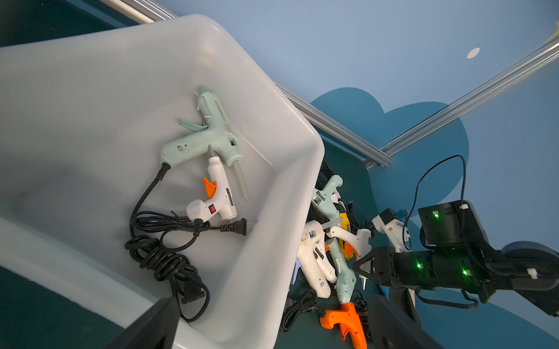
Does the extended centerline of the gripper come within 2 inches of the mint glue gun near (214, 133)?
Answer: nope
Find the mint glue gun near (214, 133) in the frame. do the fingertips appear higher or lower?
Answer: lower
